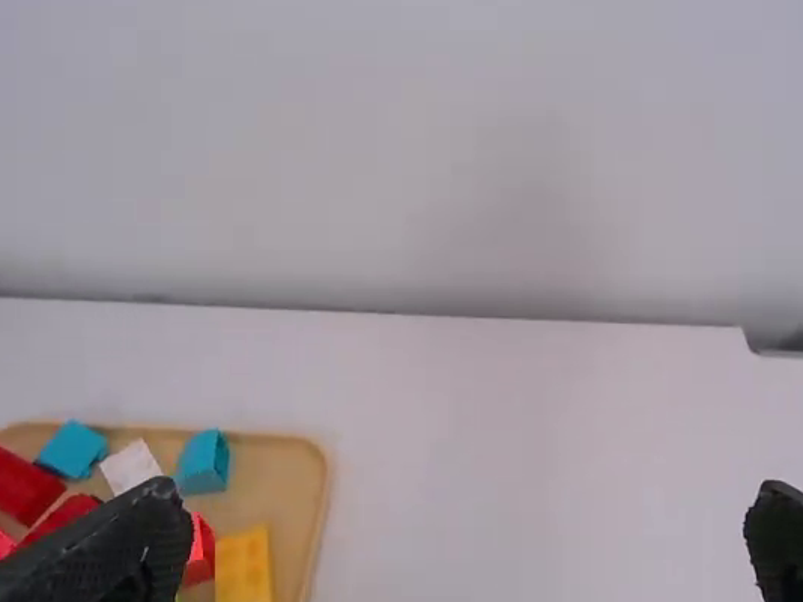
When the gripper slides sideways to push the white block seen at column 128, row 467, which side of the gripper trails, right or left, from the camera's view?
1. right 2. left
1
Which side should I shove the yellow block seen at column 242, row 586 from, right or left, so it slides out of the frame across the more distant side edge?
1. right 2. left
2
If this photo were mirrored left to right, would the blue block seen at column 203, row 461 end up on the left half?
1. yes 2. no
2
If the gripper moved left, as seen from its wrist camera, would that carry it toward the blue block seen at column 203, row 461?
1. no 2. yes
2
